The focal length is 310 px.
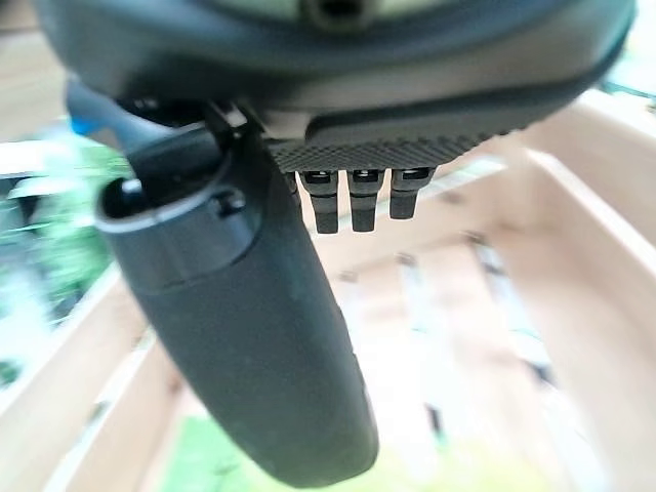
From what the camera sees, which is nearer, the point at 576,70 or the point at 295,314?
the point at 576,70

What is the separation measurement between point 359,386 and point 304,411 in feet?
0.064

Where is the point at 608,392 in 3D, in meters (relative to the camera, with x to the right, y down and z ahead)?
(0.166, 0.081, 0.183)

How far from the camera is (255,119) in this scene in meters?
0.053

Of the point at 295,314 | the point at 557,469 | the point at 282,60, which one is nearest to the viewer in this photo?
the point at 282,60

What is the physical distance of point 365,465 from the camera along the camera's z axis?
0.339 ft

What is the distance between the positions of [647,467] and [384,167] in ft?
0.692

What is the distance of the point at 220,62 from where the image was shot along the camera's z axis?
0.136 feet

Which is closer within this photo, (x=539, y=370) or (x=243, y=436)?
(x=243, y=436)

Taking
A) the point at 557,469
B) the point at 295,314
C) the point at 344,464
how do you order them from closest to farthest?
the point at 295,314, the point at 344,464, the point at 557,469

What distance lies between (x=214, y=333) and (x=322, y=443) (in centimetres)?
5.1

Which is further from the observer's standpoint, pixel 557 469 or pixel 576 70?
pixel 557 469

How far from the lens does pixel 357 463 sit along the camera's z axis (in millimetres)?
100

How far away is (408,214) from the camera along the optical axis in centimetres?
14.9

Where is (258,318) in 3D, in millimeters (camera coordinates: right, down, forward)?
(-14, 13, 64)

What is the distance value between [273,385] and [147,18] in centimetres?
7.0

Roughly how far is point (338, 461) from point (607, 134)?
260 millimetres

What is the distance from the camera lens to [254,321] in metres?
0.064

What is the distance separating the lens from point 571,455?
0.173 meters

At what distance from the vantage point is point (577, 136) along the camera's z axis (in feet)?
0.765

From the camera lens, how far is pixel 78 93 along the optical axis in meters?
0.050

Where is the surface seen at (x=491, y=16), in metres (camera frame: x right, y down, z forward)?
(0.019, -0.027, 0.036)

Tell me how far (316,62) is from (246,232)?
2.9 cm
